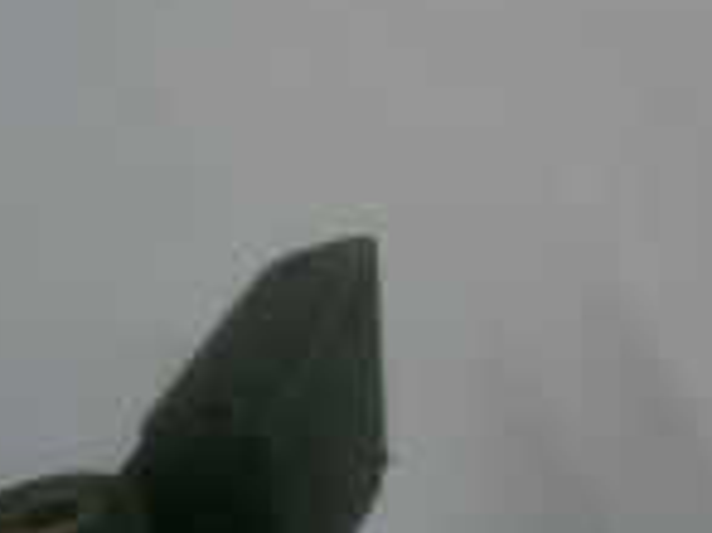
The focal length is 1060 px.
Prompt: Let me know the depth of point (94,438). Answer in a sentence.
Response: In this image, the depth of point (94,438) is roughly 0.186m.

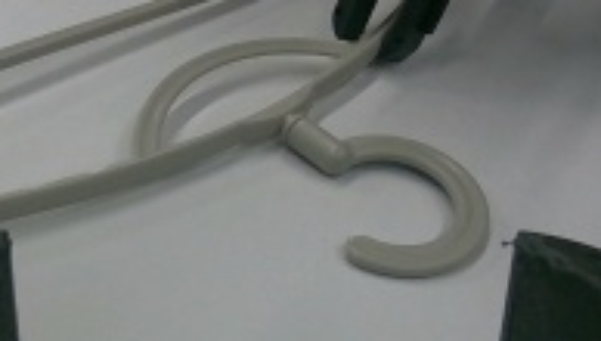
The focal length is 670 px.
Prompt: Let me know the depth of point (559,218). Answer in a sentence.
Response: In this image, the depth of point (559,218) is roughly 0.257m.

